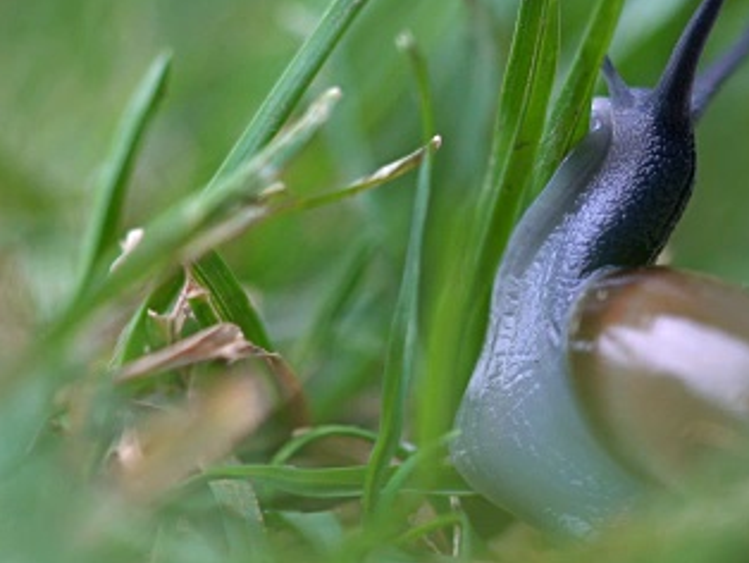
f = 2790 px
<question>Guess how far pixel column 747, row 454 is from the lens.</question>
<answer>6.1 centimetres.</answer>
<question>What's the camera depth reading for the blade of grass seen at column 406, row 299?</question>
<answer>Depth: 6.6 centimetres.</answer>
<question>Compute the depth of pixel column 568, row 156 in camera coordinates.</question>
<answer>It's roughly 6.9 centimetres from the lens.</answer>
